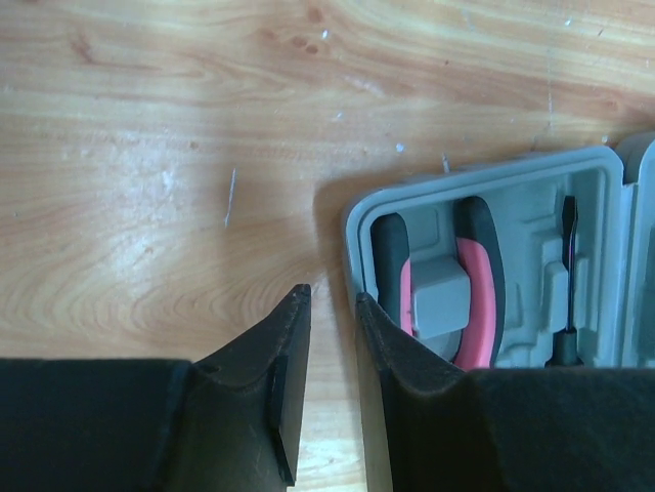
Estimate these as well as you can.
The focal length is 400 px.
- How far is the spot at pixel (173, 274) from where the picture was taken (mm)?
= 156
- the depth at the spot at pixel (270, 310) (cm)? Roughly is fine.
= 17
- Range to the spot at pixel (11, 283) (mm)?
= 143
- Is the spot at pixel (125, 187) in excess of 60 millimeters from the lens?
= Yes
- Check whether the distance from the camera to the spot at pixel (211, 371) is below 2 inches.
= No
